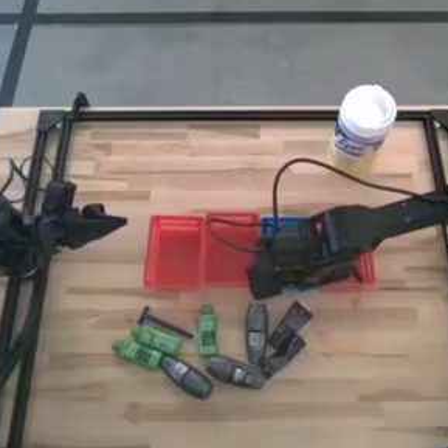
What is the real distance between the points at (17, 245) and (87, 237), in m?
0.14
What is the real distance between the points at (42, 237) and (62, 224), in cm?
4.2
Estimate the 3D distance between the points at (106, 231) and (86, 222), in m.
0.04
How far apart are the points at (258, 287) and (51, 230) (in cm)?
34.1
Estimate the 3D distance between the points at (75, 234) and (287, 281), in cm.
36.5
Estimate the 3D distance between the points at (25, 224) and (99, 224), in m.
0.14
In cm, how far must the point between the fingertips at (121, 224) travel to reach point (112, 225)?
2.8
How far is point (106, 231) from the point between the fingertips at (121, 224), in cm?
3.5
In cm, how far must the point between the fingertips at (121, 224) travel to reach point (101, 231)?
4.0
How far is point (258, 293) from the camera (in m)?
0.82
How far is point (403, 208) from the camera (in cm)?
68.6
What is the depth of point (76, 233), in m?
0.81
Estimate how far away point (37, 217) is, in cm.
83.9
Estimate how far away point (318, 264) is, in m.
0.72
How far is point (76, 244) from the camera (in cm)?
80.8
